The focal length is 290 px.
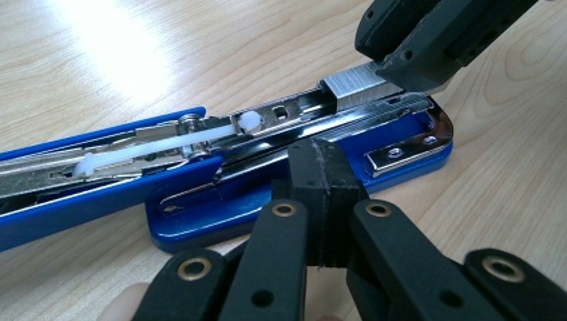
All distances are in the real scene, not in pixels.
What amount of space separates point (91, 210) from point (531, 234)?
0.161m

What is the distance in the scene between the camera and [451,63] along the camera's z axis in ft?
0.293

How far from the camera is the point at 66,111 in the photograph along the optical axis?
5.57 inches

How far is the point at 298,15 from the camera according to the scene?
20.1 cm

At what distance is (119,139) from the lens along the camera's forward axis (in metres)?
0.094

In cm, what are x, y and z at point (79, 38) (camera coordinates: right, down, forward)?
(-12.4, -7.4, 17.5)

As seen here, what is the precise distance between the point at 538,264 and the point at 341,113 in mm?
94

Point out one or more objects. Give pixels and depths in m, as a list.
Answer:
- staples (355, 90): 0.104 m

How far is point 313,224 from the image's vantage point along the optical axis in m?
0.062

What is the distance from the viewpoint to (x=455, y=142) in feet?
0.463

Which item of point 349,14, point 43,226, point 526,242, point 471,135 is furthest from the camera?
point 349,14

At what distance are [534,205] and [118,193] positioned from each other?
0.161m

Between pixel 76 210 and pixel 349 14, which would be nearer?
pixel 76 210

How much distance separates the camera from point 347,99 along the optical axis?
0.105 m

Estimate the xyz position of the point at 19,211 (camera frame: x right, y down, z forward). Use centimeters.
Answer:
(-7.1, 1.4, 7.7)

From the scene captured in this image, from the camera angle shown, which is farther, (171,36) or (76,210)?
(171,36)

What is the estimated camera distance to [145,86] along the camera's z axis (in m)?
0.154
